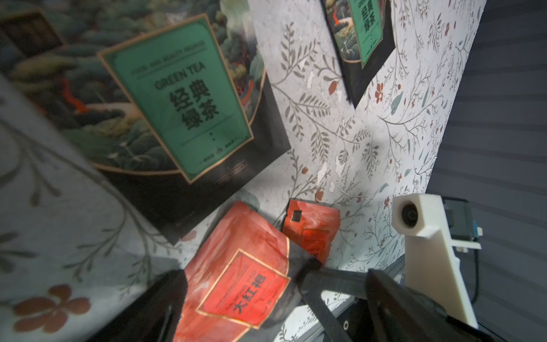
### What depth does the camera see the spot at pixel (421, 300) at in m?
0.126 m

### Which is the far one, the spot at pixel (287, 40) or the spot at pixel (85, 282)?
the spot at pixel (287, 40)

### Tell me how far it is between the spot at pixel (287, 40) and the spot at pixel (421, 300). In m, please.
0.175 m

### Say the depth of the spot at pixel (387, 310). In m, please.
0.078 m

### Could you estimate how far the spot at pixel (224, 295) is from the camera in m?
0.108 m

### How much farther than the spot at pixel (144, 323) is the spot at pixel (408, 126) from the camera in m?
0.200 m

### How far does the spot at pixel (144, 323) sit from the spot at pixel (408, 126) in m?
0.329 m

